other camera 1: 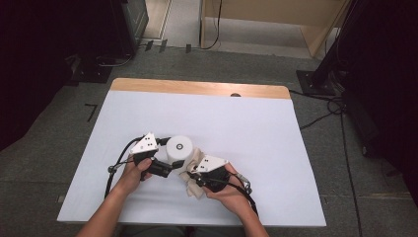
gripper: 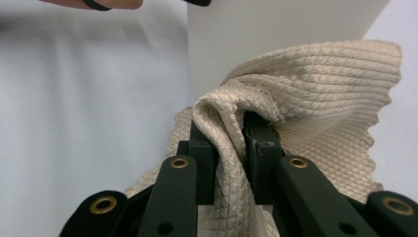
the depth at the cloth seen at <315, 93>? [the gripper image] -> 3.2 in.
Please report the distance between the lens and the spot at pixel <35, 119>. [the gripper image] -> That's 6.0 in.
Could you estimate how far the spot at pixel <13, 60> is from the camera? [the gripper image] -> 7.3 in, roughly.
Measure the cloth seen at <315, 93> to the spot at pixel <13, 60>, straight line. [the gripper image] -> Around 9.4 in, point to point.
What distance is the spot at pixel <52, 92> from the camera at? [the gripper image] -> Maybe 6.6 in.
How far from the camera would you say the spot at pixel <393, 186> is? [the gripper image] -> 5.2 in, roughly.
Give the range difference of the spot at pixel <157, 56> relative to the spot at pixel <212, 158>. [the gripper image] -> Around 4.6 in, I think.
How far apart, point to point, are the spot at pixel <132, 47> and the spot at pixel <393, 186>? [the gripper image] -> Around 8.9 in, point to point.
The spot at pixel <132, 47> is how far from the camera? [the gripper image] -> Its depth is about 7.9 in.
